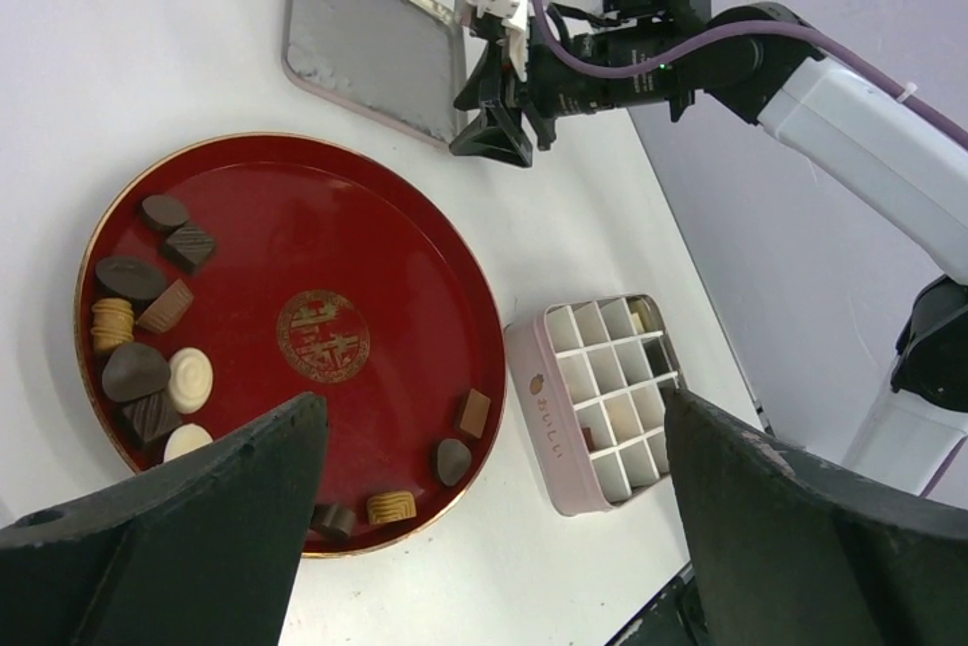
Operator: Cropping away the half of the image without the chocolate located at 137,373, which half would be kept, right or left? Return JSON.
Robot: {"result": "left"}
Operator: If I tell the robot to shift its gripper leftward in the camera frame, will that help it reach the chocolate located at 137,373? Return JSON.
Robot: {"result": "yes"}
